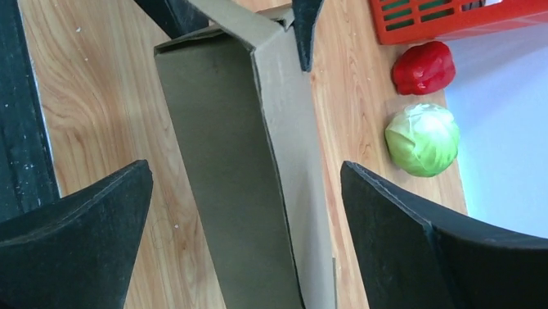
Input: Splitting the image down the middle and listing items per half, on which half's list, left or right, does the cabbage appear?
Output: right
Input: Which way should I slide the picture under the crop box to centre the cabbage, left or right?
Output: left
